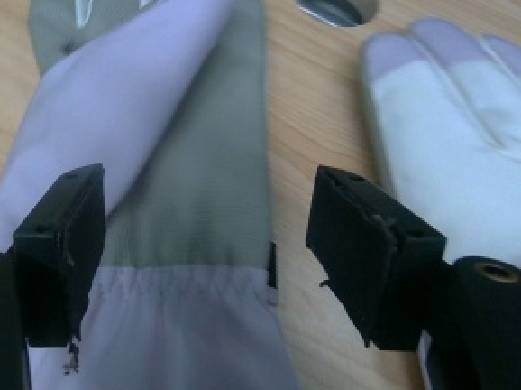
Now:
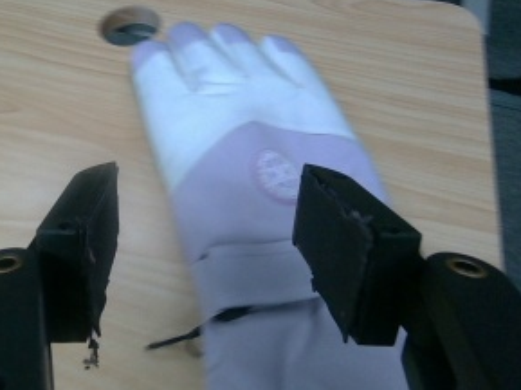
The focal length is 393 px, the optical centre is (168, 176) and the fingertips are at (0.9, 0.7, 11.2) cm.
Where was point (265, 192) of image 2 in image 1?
out of view
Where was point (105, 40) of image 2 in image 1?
[300, 8]
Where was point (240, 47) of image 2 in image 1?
out of view
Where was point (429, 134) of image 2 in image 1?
out of view
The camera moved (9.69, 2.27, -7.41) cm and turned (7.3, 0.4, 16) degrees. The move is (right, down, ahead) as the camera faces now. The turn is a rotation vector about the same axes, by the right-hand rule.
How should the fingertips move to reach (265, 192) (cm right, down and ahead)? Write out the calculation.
Match in image 1: out of view, so can't triangulate
Estimated depth ≈ 18.2 cm
Right of the camera = (x - centre x) * depth / focal length = (265 - 168) * 18.2 / 393 = 4.5 cm
Down from the camera = (y - centre y) * depth / focal length = (192 - 176) * 18.2 / 393 = 0.7 cm
From the fingertips = (right, down, depth) - fingertips = (4.5, 0.7, 18.2) - (0.9, 0.7, 11.2) = (3.6, 0.0, 7.0) cm
Would closing now pinch that exact spot? no
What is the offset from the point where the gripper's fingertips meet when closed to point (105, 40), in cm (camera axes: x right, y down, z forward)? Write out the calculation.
Match in image 1: (300, 8)
Lens distortion: small
With the camera's turn undone = (300, 8) rotated by (-7.3, -0.4, -16) degrees = (249, 37)
Disparity in x = 249 - 105 = 144 px
Pixels from centre = 249 - 168 = 81 px
Depth = (focal length * move right - pixels from centre * move ahead) / disparity = (393 * 9.69 - 81 * (-7.41)) / 144 = (3808.17 - (-600.21)) / 144 = 4408.38 / 144 = 30.6 cm
Right of the camera = (x - centre x) * depth / focal length = (105 - 168) * 30.6 / 393 = -4.9 cm
Down from the camera = (y - centre y) * depth / focal length = (40 - 176) * 30.6 / 393 = -10.6 cm
From the fingertips = (right, down, depth) - fingertips = (-4.9, -10.6, 30.6) - (0.9, 0.7, 11.2) = (-5.8, -11.3, 19.4) cm
Would closing now pinch that exact spot? no
